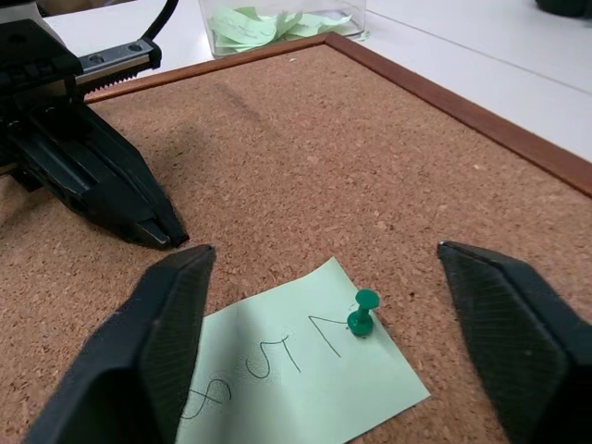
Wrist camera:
The range from the camera to the spot at [186, 215] is 16 centimeters.
The estimated depth of the green note at [305, 376] from the camera is 10 centimeters.
The depth of the spot at [393, 98] is 22 centimeters.
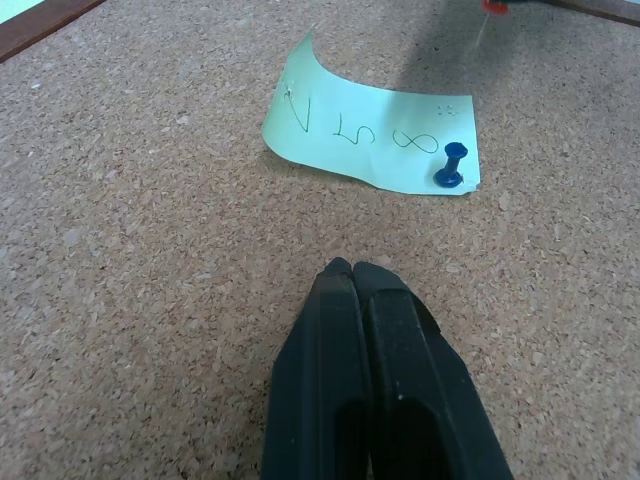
The range from the camera to the blue pushpin at [449, 170] is 12 centimeters.
The estimated depth of the spot at [506, 278] from the camera is 11 centimeters.
The depth of the spot at [380, 100] is 15 centimeters.
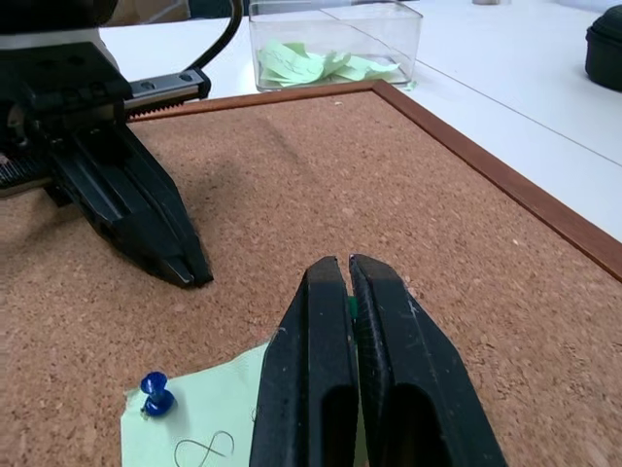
The range from the camera to the spot at [584, 57] is 43 centimeters.
The estimated depth of the spot at [209, 395] from the camera is 11 centimeters.
The depth of the spot at [267, 69] is 36 centimeters.
